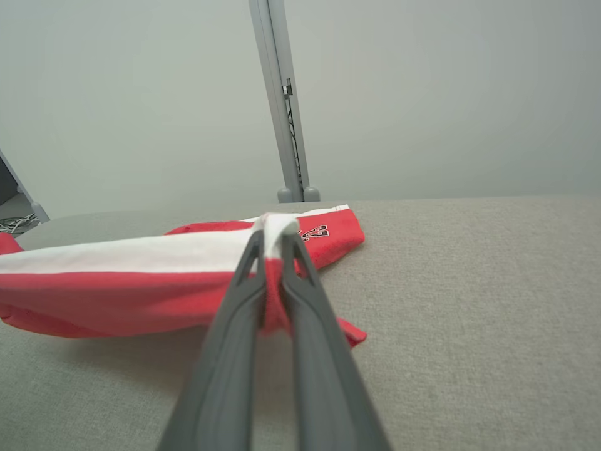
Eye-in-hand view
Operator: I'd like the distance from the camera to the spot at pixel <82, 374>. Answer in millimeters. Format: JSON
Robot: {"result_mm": 248}
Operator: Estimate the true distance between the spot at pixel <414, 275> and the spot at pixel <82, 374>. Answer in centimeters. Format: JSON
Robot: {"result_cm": 30.8}
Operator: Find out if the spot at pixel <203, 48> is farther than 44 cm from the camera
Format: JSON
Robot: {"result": true}
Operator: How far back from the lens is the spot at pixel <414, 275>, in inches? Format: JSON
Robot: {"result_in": 11.4}
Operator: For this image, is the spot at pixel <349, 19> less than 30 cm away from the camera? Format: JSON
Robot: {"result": false}
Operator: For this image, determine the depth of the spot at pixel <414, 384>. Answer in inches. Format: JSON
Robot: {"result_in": 8.2}
